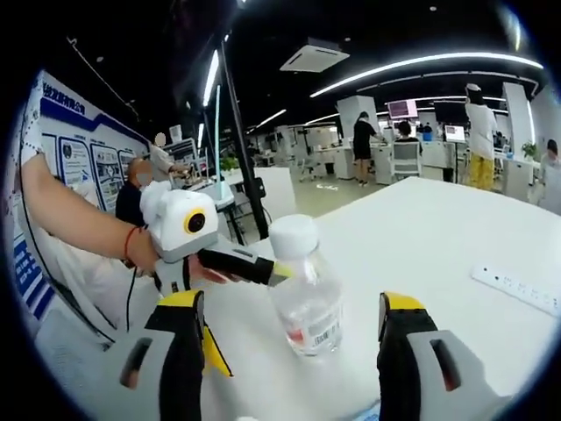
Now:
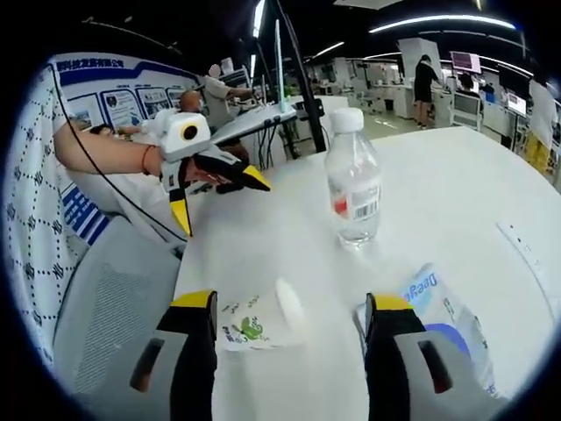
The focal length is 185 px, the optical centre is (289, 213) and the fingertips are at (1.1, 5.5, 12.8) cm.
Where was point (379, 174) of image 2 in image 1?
[338, 299]
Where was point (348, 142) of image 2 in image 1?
[299, 267]
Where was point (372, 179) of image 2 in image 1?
[331, 307]
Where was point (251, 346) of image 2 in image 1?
out of view
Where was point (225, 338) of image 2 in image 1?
out of view
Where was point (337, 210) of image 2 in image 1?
[292, 338]
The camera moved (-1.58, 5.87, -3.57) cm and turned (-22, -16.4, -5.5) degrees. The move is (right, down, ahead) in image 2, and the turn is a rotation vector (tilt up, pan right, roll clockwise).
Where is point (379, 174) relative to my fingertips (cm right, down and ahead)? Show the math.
Match in image 1: (338, 299)
Lens distortion: too large to triangulate
Depth by eye ≈ 17.0 cm
Right of the camera ≈ 9.1 cm
Down from the camera ≈ -3.9 cm
Offset = (right, down, depth) - fingertips = (9.1, -3.9, 17.0) - (1.1, 5.5, 12.8) = (8.0, -9.4, 4.2) cm
Between the fingers? no
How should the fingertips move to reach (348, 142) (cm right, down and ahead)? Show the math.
Match in image 1: (299, 267)
Lens distortion: too large to triangulate
Depth by eye ≈ 15.5 cm
Right of the camera ≈ 5.4 cm
Down from the camera ≈ -6.5 cm
Offset = (right, down, depth) - fingertips = (5.4, -6.5, 15.5) - (1.1, 5.5, 12.8) = (4.3, -12.0, 2.7) cm
Between the fingers? no
